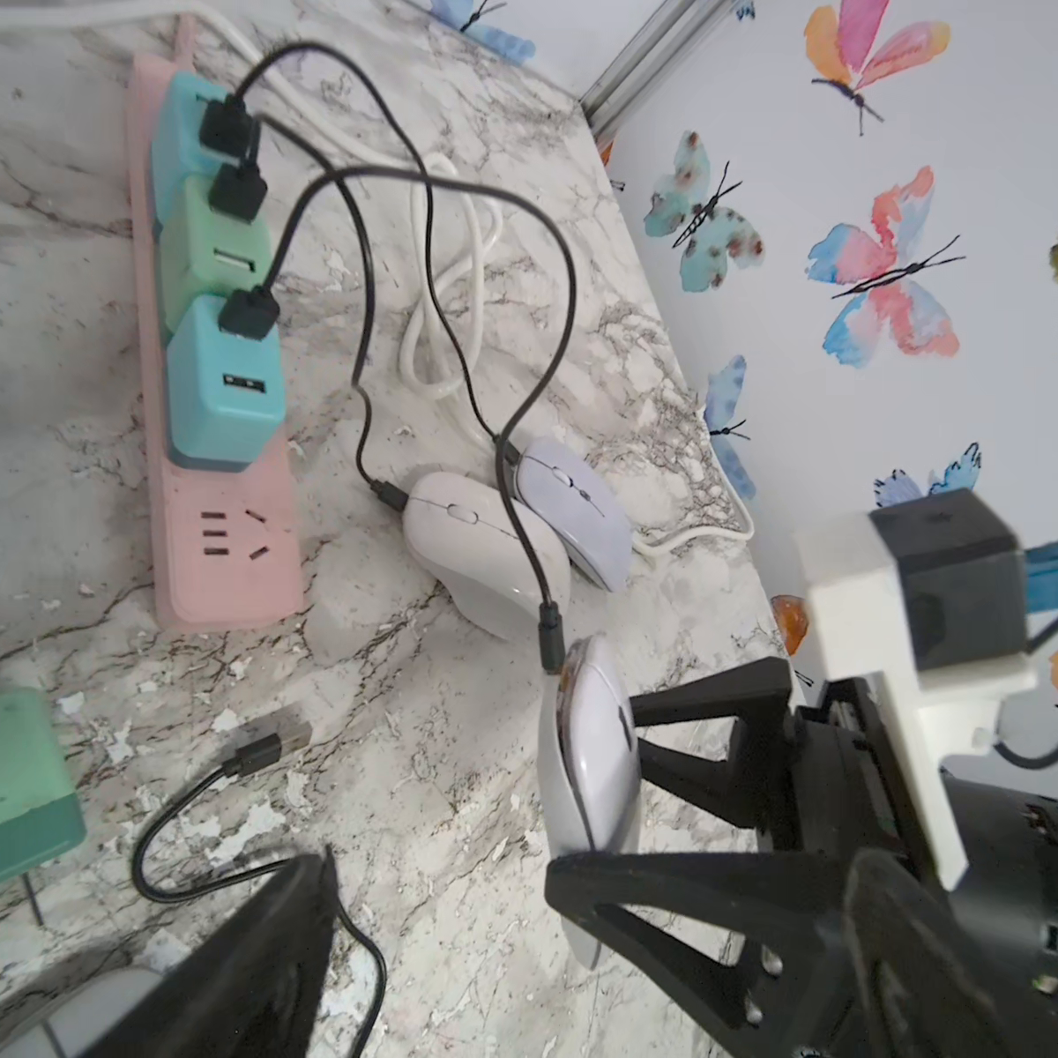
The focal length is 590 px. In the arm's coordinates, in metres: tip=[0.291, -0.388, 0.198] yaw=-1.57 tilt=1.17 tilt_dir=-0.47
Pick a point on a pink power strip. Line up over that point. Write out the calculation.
Pink power strip: at (222, 519)
Going straight down, the gripper lands at: (201, 879)
Offset right in the image ≈ -0.032 m (measured parallel to the ground, though from here the point appears right of the landing spot)
Offset up in the image ≈ 0.109 m
Image right, in the arm's axes = (cos(yaw), sin(yaw)) = (cos(-1.57), sin(-1.57)) = (0.001, -1.000)
Image up, in the arm's axes = (-sin(yaw), cos(yaw)) = (1.000, 0.001)
Move = offset right × image right + offset up × image up = -0.032 × (0.001, -1.000) + 0.109 × (1.000, 0.001) = (0.109, 0.032) m
Goal = tip + move = (0.291, -0.388) + (0.109, 0.032) = (0.400, -0.356) m
Length of the move = √(0.109² + 0.032²) = 0.114 m
Lined up already (within 0.02 m)? 0.114 ≥ 0.02, so no
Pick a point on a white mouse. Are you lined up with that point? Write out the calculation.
White mouse: at (586, 733)
Going straight down, the gripper lands at: (201, 879)
Offset right in the image ≈ 0.045 m
Offset up in the image ≈ 0.033 m
Image right, in the arm's axes = (cos(yaw), sin(yaw)) = (cos(-1.57), sin(-1.57)) = (0.001, -1.000)
Image up, in the arm's axes = (-sin(yaw), cos(yaw)) = (1.000, 0.001)
Move = offset right × image right + offset up × image up = 0.045 × (0.001, -1.000) + 0.033 × (1.000, 0.001) = (0.033, -0.045) m
Goal = tip + move = (0.291, -0.388) + (0.033, -0.045) = (0.324, -0.433) m
Length of the move = √(0.033² + (-0.045)²) = 0.056 m
Lined up (within 0.02 m)? 0.056 ≥ 0.02, so no
